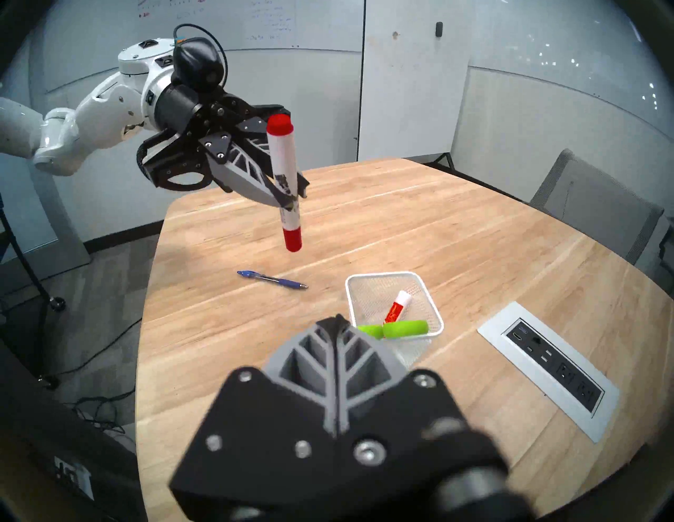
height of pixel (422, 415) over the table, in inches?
It's 10.2in up.

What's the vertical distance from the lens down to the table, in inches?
The camera is at 12.8in.

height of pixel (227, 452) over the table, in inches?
Its height is 10.3in.

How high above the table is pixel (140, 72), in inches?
It's 13.4in up.

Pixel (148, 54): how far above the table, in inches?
Its height is 14.2in.

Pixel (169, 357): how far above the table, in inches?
It's 0.0in up.

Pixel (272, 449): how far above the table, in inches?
Its height is 10.3in.

